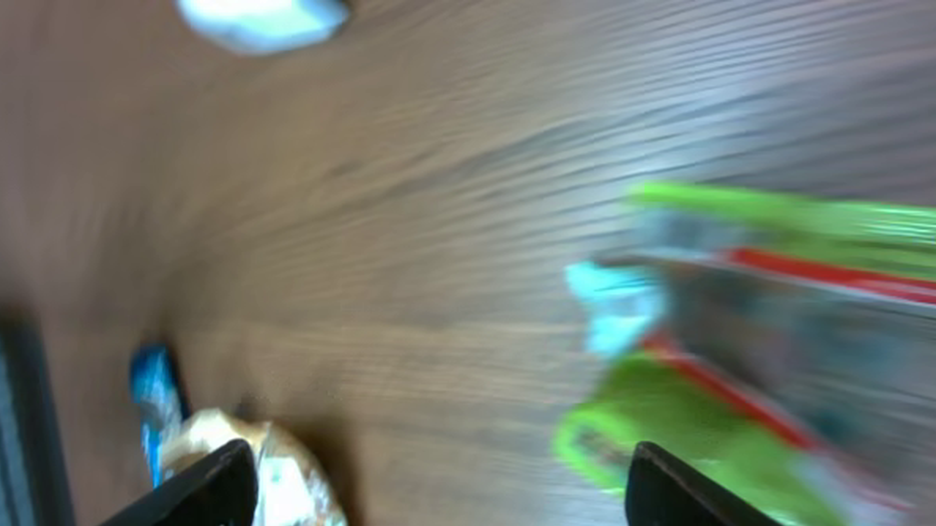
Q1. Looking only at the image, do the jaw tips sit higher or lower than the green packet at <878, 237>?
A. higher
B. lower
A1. B

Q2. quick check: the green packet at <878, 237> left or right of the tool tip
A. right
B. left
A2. A

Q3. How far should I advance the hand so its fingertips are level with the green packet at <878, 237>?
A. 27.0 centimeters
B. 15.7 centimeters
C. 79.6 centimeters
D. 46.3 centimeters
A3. B

